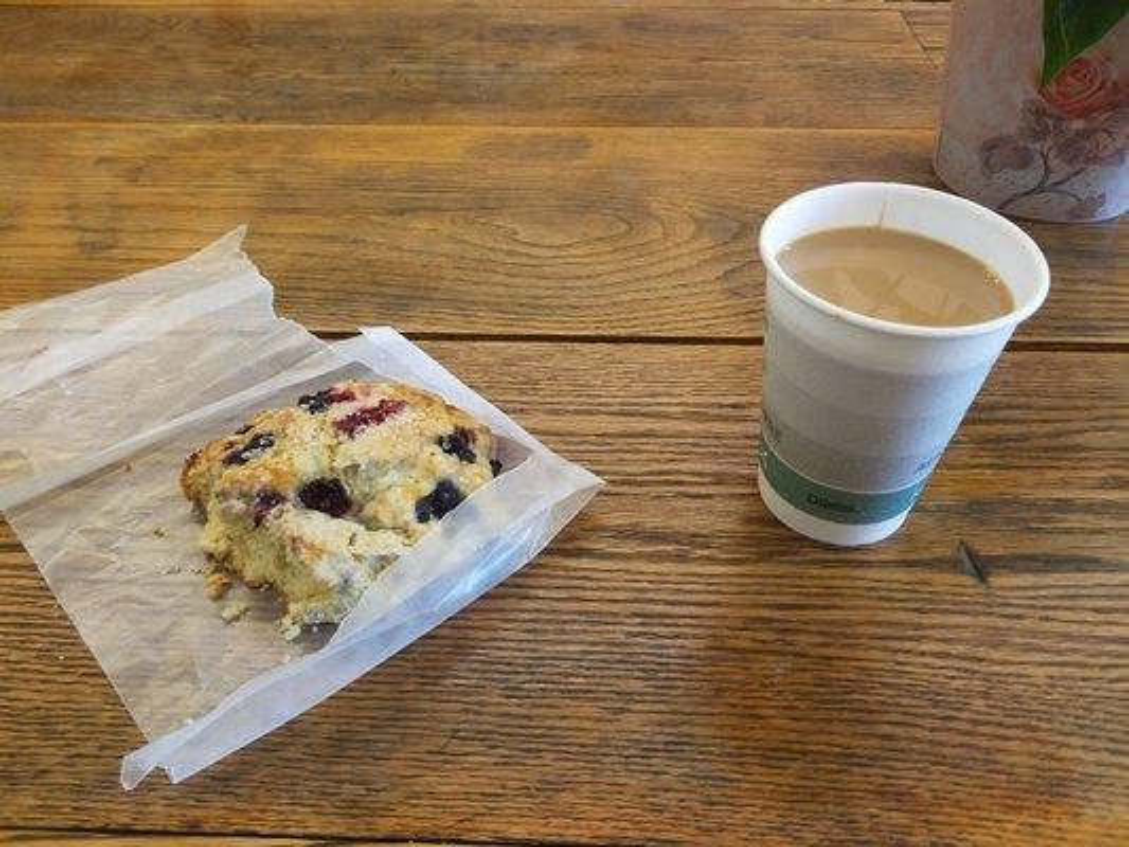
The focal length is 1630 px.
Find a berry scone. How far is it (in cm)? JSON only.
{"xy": [333, 492], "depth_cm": 56.7}
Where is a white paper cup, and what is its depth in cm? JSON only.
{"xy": [873, 365], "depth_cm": 51.8}
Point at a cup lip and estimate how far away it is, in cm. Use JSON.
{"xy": [890, 325], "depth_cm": 50.6}
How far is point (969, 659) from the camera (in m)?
0.541
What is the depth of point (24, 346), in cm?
66.3
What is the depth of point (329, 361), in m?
0.652
